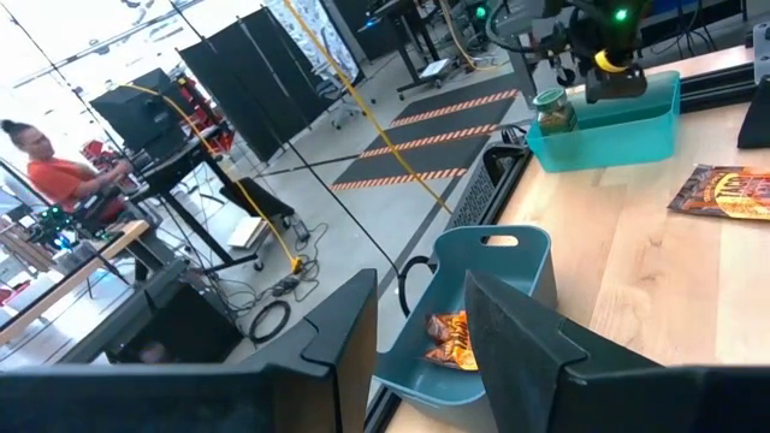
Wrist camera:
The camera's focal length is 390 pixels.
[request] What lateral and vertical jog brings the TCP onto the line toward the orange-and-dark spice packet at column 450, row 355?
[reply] 5cm right / 21cm down
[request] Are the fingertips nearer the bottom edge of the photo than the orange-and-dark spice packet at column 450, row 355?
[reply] no
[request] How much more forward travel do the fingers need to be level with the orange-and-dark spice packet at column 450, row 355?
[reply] 24cm
